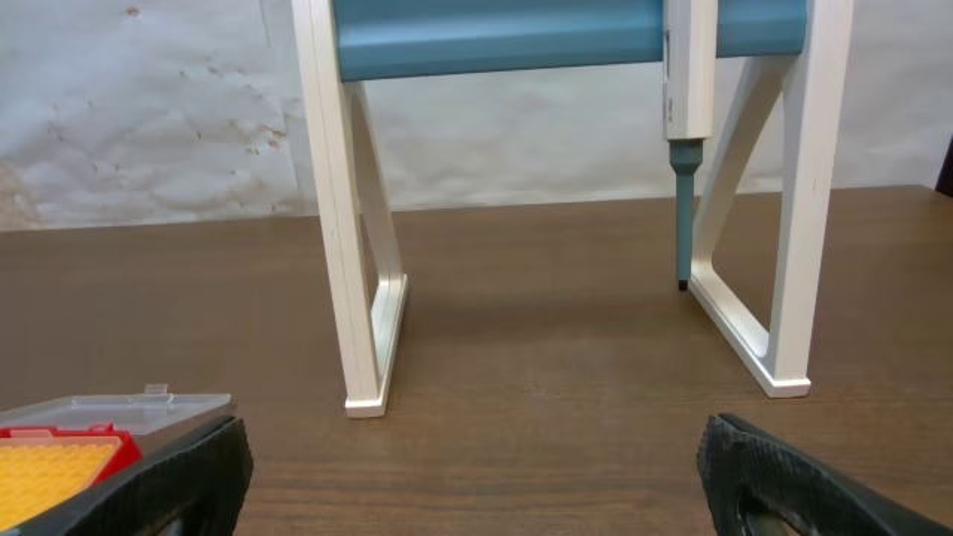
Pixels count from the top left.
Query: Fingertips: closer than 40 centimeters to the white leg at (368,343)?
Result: yes
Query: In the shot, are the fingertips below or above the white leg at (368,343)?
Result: below
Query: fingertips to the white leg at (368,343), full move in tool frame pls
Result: left 7.1 centimeters, then down 10.9 centimeters, then forward 18.0 centimeters
